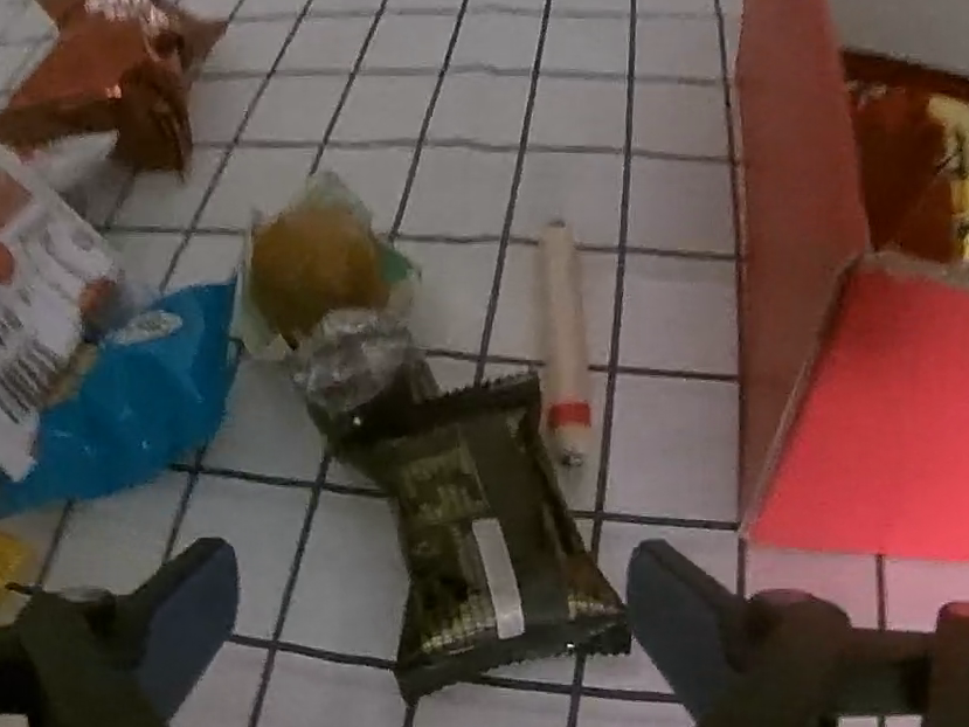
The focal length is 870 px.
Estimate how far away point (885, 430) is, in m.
0.16
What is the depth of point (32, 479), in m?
0.22
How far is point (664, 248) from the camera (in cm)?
27.3
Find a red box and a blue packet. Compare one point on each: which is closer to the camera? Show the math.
Red box: at (918, 413), depth ≈ 14.8 cm
Blue packet: at (151, 396), depth ≈ 22.5 cm
Depths: 14.8 < 22.5
Answer: red box
